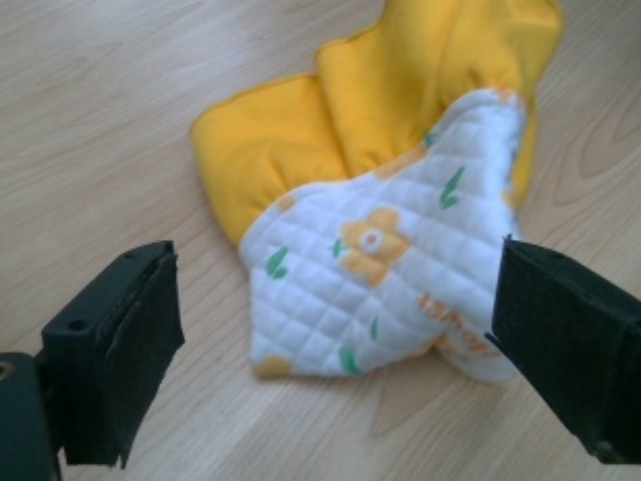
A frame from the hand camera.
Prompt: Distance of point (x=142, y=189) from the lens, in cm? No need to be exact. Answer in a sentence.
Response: I'd estimate 23 cm.

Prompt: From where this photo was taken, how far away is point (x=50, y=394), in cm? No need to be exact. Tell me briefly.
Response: 6 cm or so.

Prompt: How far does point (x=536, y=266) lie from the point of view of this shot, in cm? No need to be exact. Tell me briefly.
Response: 9 cm from the camera.

